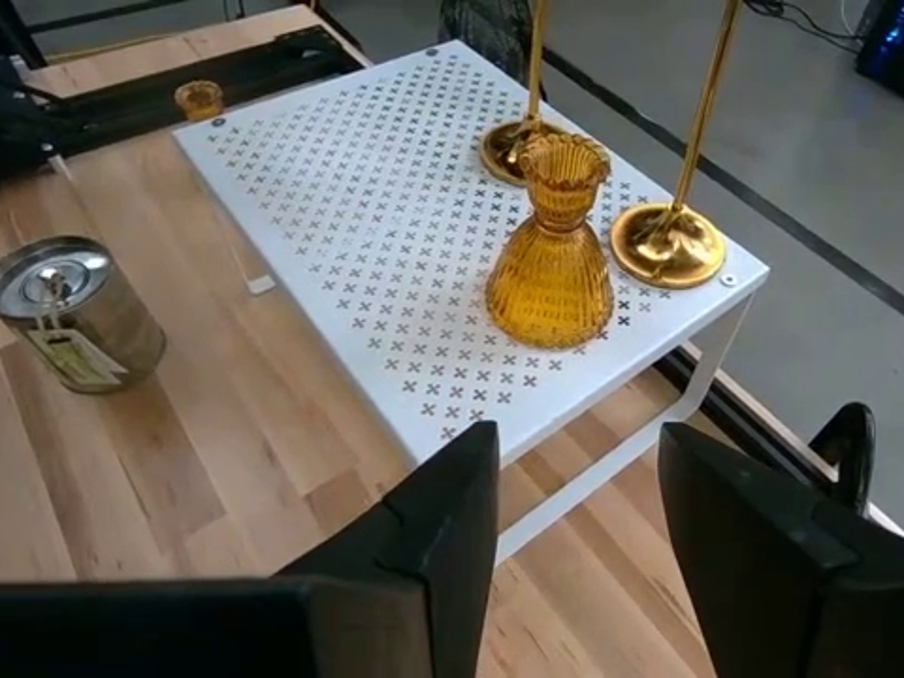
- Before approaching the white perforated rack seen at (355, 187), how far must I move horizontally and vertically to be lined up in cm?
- 12.2 cm left, 1.2 cm up
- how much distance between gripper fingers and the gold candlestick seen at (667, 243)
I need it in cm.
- 25.5 cm
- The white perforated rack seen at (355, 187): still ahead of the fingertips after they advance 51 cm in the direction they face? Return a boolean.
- false
